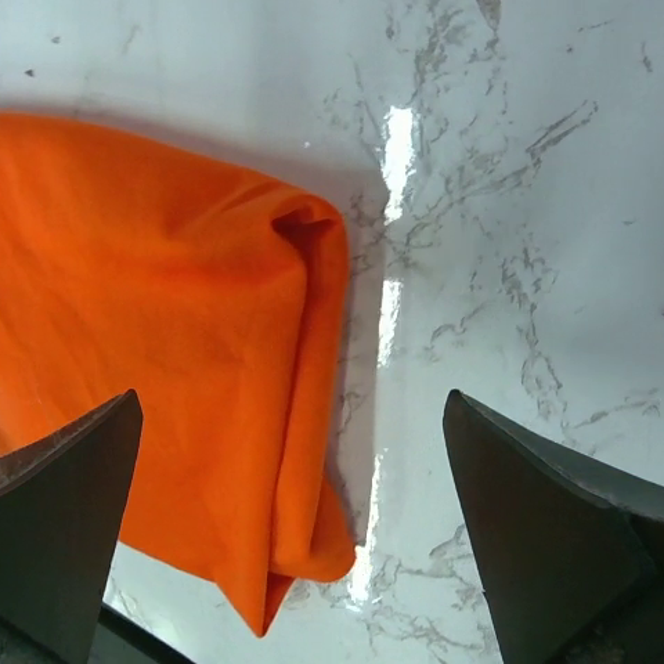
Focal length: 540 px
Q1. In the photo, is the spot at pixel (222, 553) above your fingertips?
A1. No.

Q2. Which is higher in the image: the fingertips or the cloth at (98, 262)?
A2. In the image, the cloth at (98, 262) appears higher than the fingertips.

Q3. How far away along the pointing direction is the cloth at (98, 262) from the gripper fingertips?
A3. Something like 7.4 centimeters.

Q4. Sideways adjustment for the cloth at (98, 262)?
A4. Something like 7.3 centimeters left.

